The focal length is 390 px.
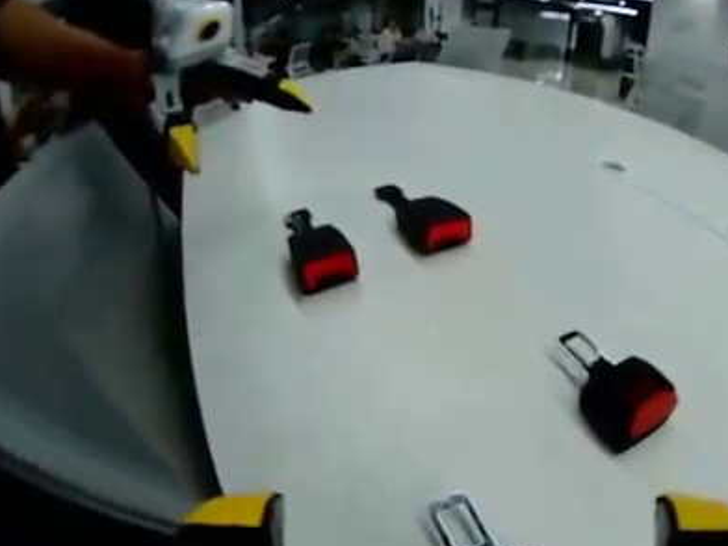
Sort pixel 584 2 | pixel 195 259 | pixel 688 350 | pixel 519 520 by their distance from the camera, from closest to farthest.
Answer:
1. pixel 519 520
2. pixel 688 350
3. pixel 195 259
4. pixel 584 2

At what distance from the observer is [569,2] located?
3992mm

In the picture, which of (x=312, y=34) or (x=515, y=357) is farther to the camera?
(x=312, y=34)

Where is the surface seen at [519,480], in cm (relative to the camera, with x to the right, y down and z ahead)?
(7.6, 10.6, 16.8)

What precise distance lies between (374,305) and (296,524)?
0.555ft

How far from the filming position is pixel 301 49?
4.047 metres

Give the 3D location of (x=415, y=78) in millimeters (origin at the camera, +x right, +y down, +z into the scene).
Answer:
(144, -692, 1267)

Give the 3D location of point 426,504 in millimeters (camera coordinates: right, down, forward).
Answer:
(26, 113, 168)

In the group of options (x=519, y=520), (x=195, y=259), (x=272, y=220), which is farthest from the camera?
(x=272, y=220)

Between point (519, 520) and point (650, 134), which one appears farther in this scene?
point (650, 134)

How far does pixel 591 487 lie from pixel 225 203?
1.658 feet

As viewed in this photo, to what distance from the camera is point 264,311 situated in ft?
1.009

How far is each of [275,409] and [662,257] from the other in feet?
1.233

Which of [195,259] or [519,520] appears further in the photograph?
[195,259]

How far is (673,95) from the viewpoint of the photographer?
944 mm

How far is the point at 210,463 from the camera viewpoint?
220 millimetres

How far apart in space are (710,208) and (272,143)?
29.50 inches

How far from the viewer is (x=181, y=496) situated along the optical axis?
0.176 m

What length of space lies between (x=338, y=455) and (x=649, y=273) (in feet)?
1.012

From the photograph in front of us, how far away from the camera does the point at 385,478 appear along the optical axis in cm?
18.3

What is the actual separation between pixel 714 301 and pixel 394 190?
360 millimetres

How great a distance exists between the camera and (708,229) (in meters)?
0.356

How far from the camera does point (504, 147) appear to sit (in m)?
0.582
